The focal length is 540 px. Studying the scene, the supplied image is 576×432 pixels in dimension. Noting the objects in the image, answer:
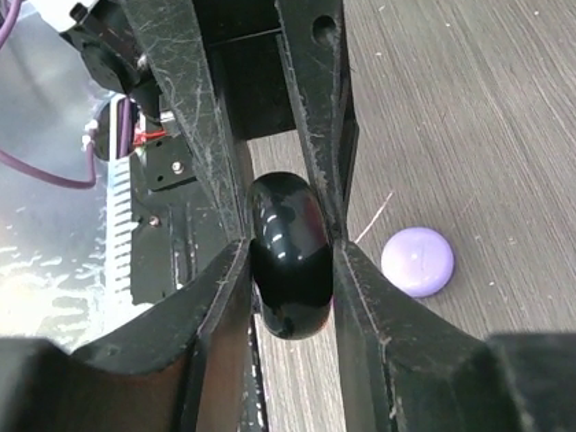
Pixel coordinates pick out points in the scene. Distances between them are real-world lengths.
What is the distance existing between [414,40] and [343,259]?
39.7cm

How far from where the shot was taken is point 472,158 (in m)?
0.40

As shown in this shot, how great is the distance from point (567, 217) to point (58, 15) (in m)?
0.39

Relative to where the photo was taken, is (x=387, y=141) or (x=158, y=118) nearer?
(x=387, y=141)

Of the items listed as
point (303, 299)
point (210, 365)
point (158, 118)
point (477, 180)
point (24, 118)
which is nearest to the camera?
point (210, 365)

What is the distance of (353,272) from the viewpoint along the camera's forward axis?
0.11 meters

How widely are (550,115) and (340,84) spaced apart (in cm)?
29.6

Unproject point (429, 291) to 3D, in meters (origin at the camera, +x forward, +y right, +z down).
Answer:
(0.362, 0.095, 0.050)

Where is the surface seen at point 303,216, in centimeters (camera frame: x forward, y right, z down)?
(14.1, 0.4, 0.0)

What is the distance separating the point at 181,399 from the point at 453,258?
329 millimetres

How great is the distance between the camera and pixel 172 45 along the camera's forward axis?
15.8 centimetres

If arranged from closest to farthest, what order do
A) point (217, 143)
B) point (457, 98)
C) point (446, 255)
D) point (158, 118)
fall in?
point (217, 143) < point (446, 255) < point (457, 98) < point (158, 118)

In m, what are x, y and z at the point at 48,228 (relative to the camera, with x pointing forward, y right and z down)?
(0.525, -0.231, 0.011)

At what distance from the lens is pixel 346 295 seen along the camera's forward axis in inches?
4.08

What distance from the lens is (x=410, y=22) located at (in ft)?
1.57

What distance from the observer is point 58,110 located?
60.1 cm

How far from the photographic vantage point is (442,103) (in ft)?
1.42

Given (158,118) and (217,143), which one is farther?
(158,118)

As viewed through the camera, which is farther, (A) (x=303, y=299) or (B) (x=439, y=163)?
(B) (x=439, y=163)

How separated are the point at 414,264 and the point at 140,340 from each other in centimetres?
30.5

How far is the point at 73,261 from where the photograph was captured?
0.50 metres

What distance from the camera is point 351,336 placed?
0.09 metres

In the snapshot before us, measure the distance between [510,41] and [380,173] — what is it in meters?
0.16
